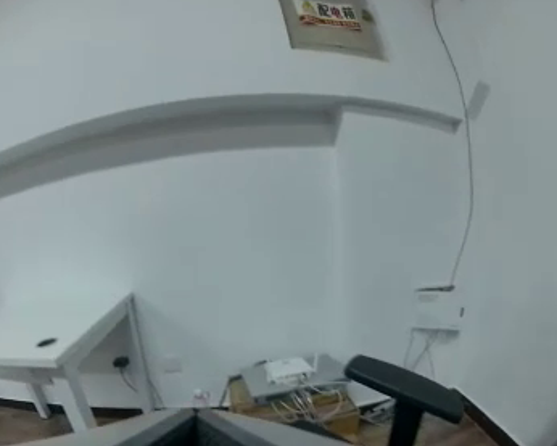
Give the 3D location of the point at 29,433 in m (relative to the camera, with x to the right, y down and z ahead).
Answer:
(-1.263, 1.073, 0.498)

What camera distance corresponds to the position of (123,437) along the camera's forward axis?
0.165ft

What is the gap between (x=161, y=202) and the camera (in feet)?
3.042

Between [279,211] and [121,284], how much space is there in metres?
0.751

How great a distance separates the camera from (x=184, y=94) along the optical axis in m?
0.818

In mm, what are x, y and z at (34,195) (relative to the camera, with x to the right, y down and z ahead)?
(-1072, -209, 774)

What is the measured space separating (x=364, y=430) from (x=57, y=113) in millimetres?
1894

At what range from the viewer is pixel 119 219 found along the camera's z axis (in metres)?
0.880

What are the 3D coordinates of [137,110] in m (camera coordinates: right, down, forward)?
(-0.469, -0.437, 0.780)

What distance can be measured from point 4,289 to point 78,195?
694 mm

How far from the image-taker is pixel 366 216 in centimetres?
108.8

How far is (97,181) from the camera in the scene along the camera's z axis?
0.858 meters

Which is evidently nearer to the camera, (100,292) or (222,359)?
(100,292)

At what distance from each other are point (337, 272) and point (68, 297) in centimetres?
125.4

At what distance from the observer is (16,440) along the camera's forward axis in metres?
0.420

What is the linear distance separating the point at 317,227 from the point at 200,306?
61.0cm

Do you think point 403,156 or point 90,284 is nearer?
point 90,284

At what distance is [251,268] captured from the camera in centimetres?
101.5

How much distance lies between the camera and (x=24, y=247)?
74.7 cm

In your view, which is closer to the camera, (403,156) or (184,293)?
(184,293)

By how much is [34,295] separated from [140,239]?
66.1cm
